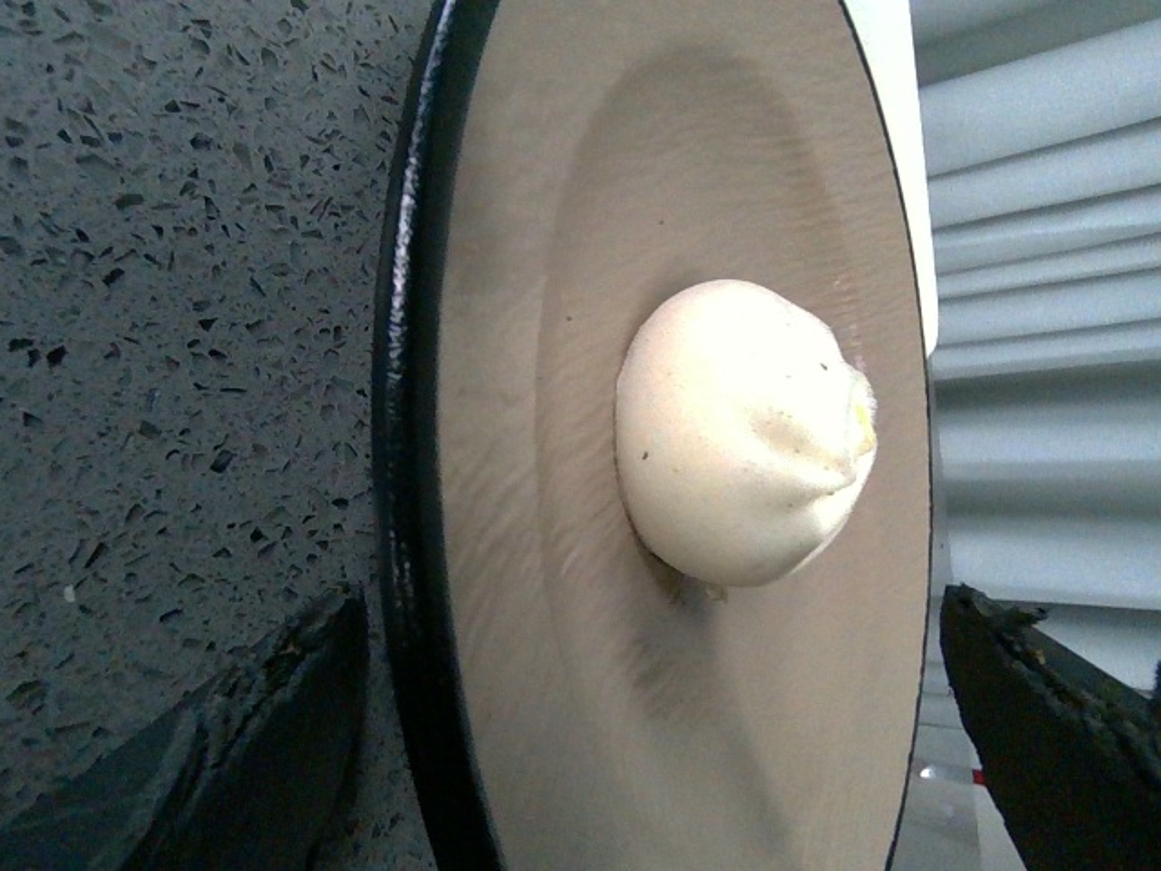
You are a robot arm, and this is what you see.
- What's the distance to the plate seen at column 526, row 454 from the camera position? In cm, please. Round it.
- The camera is 8 centimeters from the plate seen at column 526, row 454.
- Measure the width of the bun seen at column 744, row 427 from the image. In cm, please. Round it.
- I'd say 5 centimeters.
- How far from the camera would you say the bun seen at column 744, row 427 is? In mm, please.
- 112 millimeters from the camera.
